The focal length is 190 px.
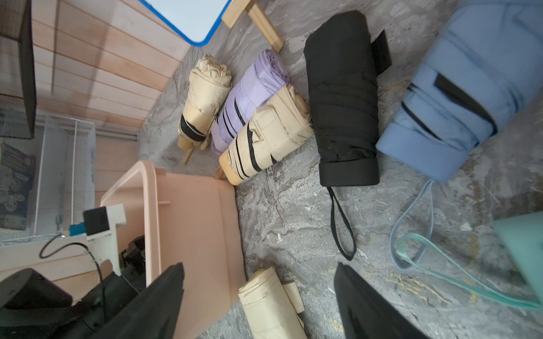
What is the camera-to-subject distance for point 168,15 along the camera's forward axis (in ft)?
0.77

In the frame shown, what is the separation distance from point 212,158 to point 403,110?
1.030ft

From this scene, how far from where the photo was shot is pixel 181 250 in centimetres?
21.5

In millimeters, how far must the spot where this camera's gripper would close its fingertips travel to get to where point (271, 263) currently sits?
187

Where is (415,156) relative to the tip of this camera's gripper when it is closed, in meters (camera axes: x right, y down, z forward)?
(0.116, -0.058, 0.048)

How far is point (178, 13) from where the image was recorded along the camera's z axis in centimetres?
23.2

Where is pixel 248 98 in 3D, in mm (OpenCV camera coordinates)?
(-16, -87, 256)

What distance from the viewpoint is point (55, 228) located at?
1.730ft

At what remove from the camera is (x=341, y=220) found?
204 millimetres

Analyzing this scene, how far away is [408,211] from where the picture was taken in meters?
0.16

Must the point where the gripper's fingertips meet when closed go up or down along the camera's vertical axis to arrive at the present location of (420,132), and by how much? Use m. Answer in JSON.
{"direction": "up", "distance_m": 0.074}

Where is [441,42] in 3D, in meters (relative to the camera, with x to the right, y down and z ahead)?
(0.125, -0.080, 0.130)

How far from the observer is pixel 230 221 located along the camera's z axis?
0.29 m

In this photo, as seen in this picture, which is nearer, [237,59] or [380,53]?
[380,53]

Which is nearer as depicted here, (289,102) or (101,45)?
(289,102)

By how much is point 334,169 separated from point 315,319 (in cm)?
16.8

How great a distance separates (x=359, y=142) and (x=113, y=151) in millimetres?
835

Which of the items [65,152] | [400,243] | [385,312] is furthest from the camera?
[65,152]

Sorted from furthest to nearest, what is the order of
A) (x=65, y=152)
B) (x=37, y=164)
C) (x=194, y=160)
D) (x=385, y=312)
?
1. (x=65, y=152)
2. (x=37, y=164)
3. (x=194, y=160)
4. (x=385, y=312)

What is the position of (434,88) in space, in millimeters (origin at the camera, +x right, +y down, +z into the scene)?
(121, -51, 132)

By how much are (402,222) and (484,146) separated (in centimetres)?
7.8

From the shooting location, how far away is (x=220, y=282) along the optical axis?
25.0 centimetres

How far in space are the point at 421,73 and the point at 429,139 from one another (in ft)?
0.15

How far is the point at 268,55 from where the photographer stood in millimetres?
240

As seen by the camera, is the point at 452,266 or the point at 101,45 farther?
the point at 101,45

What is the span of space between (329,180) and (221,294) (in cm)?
19.4

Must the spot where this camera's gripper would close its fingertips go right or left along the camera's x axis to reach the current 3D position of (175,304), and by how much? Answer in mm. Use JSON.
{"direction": "left", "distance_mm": 39}
